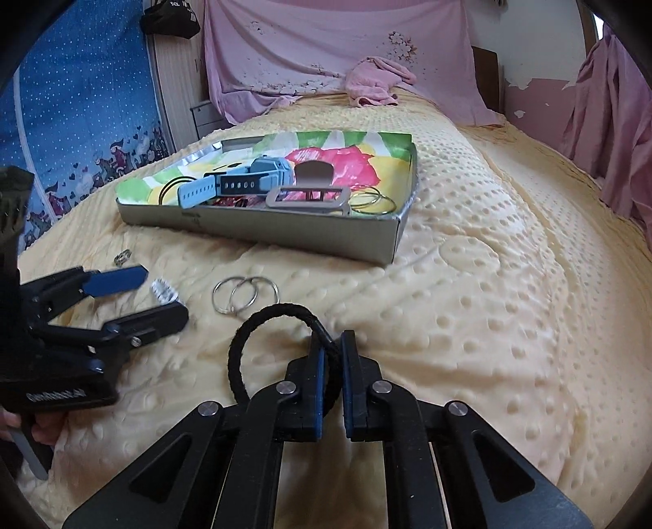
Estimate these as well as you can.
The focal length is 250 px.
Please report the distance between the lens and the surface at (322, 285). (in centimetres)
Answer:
14.7cm
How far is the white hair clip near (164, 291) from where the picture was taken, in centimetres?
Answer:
14.5cm
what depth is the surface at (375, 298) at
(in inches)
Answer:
5.3in
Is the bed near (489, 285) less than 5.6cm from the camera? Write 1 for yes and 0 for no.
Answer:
0
